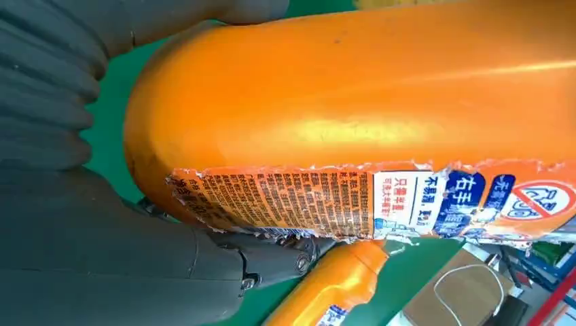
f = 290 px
- If I'm looking through this camera, how far away is the point at (452, 287)?
- 0.687 m
- Depth of the point at (107, 116) from the viewer?
- 0.194 m
- Ranking the point at (121, 102) and the point at (340, 312) by distance from the camera, which comes out farther?
- The point at (340, 312)
- What depth would a depth sensor at the camera report for the point at (113, 172)?
- 0.214 m
- which is nearer, the point at (322, 293) or the point at (104, 168)
- The point at (104, 168)
- What's the 3D distance the point at (452, 287) to the point at (340, 312)?
- 0.449 m
